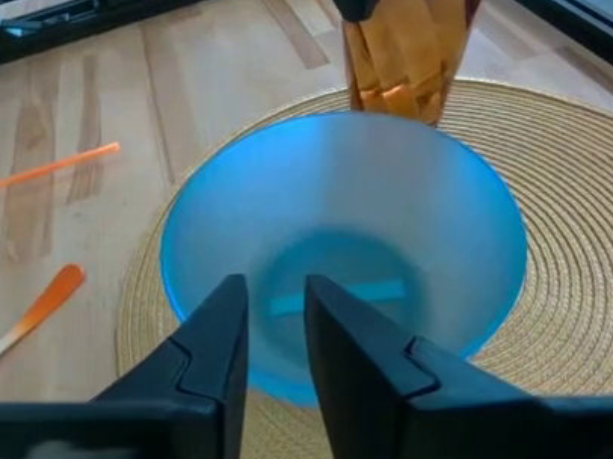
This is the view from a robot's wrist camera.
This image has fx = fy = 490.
Please give the horizontal and the vertical move that line up the jaws with the round woven placemat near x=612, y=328. In m, please. Positive means right and up.
Answer: 0.178, -0.083
Compute the distance along the gripper's forward axis from the finger tips to the light blue bowl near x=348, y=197. In m, please.
Answer: 0.202
Say how far the tool tip is from the thin orange utensil near x=68, y=280. In m, please.
Answer: 0.265
How far should I advance the hand so its fingertips are level with the round woven placemat in m?
Answer: 0.116
The light blue bowl: left or right of the hand?
Answer: right
